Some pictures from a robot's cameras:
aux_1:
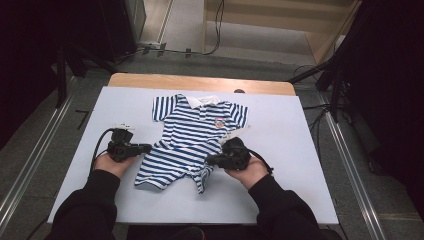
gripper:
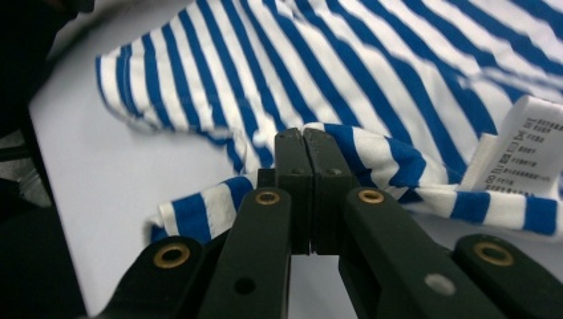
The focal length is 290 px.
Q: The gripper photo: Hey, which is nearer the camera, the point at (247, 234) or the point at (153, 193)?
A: The point at (247, 234).
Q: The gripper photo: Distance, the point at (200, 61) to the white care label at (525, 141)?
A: 20.0 centimetres.
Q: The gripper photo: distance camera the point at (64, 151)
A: 23.7 centimetres.
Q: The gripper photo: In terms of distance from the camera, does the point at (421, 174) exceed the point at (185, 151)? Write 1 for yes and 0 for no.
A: 0
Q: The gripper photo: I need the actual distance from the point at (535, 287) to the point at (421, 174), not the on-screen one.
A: 7.2 centimetres.
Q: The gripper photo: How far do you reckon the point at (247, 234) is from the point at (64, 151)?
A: 24.7 centimetres.
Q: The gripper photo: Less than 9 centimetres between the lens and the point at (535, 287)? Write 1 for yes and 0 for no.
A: 1
